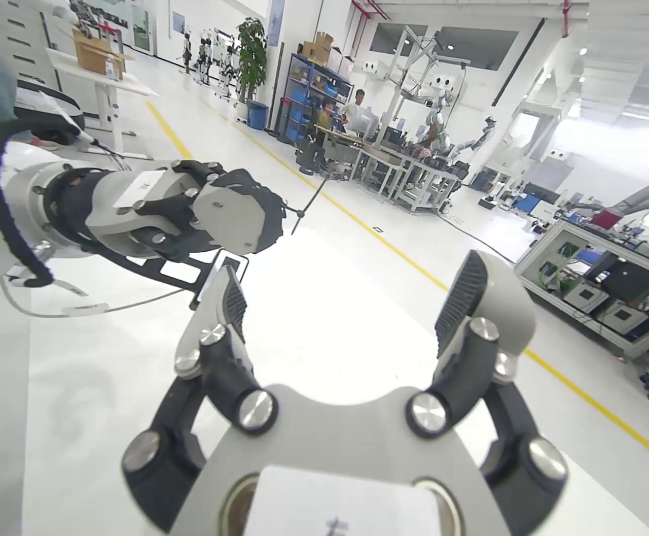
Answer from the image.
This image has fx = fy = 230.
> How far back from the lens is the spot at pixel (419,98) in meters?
Approximately 3.96 meters.
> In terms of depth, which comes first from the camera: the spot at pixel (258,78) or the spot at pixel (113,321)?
The spot at pixel (113,321).
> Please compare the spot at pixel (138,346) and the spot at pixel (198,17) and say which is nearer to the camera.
The spot at pixel (138,346).
